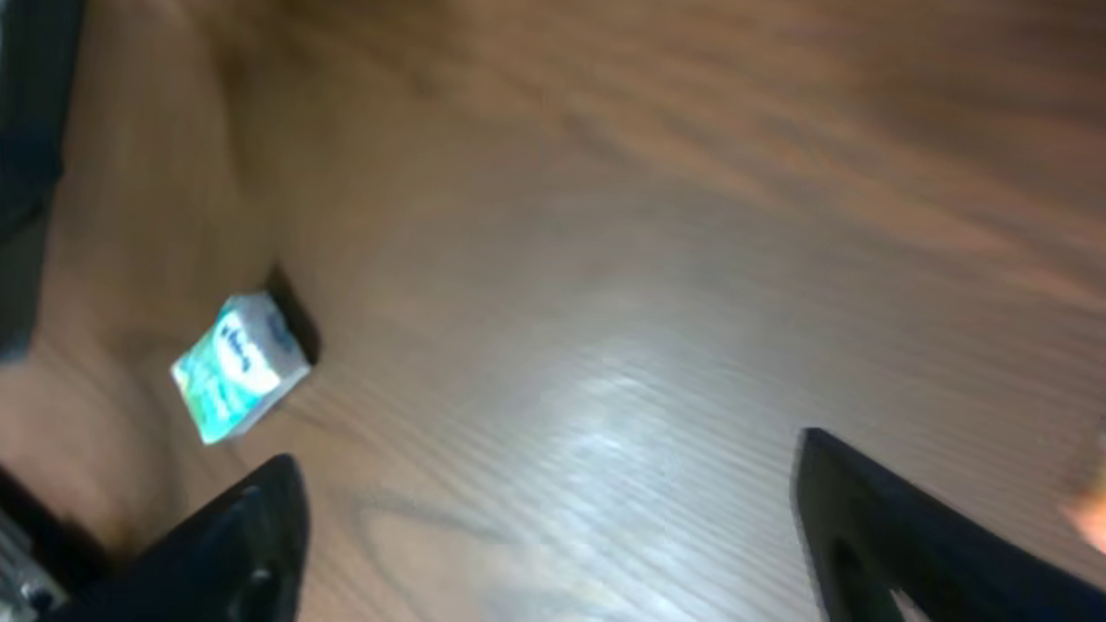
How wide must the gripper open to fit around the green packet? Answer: 52 mm
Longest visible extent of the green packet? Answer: 73 mm
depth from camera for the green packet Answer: 320 mm
